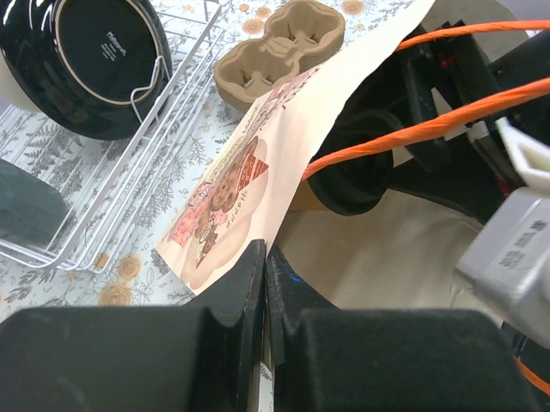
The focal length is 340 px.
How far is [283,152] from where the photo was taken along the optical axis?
155 millimetres

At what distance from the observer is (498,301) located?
0.105m

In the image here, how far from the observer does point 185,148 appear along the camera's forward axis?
49.1cm

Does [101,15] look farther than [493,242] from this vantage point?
Yes

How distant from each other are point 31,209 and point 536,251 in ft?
1.472

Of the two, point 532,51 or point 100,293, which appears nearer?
point 532,51

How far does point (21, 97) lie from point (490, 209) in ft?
1.599

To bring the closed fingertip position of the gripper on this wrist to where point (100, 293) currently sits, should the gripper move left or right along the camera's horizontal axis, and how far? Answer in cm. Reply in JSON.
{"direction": "left", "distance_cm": 20.3}

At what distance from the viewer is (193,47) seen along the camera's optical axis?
41.4cm

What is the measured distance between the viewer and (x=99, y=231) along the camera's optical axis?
0.445m

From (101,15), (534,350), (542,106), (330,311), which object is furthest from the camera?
(101,15)

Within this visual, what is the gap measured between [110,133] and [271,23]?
27.7 centimetres

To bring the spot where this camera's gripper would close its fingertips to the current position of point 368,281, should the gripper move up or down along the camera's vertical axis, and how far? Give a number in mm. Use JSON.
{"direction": "down", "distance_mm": 63}

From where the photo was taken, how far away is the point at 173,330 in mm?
32

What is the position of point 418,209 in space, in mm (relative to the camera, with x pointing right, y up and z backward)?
(175, -1, -391)

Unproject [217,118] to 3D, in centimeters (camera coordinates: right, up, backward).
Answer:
(-7.6, 13.7, -50.9)

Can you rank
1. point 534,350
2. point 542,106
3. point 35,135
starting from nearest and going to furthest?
point 542,106
point 534,350
point 35,135

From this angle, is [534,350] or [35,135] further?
[35,135]

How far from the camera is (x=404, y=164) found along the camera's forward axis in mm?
257

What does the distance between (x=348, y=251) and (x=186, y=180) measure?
0.239 m

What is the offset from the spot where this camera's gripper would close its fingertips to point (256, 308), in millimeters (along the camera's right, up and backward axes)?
(-1, -6, 70)

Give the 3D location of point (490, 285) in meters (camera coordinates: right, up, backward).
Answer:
(0.071, -0.024, -0.106)

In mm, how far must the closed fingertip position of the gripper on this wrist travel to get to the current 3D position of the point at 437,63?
124

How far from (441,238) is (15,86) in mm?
512

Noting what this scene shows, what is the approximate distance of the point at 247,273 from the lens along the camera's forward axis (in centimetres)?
10.2

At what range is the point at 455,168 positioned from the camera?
216 mm

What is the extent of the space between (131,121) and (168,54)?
0.405 ft
